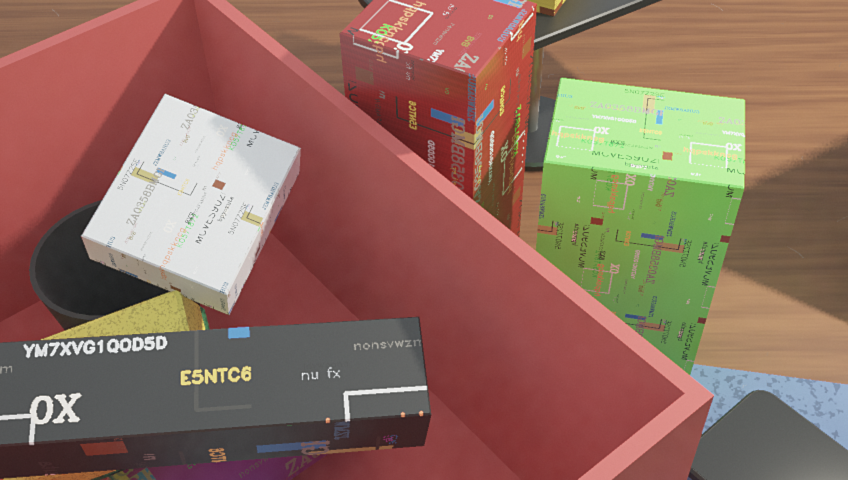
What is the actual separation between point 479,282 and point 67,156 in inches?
10.56

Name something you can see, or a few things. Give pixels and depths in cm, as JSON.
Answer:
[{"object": "box", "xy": [193, 204], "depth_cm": 50.7}]

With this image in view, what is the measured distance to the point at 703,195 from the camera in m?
0.487

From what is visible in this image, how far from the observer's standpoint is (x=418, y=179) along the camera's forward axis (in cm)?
49.0

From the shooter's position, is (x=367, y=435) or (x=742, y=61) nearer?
(x=367, y=435)

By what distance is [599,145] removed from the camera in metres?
0.499

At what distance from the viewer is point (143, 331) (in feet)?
1.659

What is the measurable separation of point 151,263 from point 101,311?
159 mm

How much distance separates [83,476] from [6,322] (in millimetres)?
179

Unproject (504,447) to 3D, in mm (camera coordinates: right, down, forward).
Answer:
(43, 111, 562)

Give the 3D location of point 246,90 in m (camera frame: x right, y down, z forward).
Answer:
(-0.102, -0.086, 0.606)

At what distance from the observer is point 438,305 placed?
1.773 ft

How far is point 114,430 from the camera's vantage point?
1.437 feet

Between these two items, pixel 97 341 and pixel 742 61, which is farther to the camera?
pixel 742 61

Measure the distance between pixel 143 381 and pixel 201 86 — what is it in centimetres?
24.8

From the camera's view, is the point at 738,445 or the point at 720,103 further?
the point at 738,445

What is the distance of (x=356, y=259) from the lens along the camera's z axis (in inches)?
23.55

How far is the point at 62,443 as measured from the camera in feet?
1.429
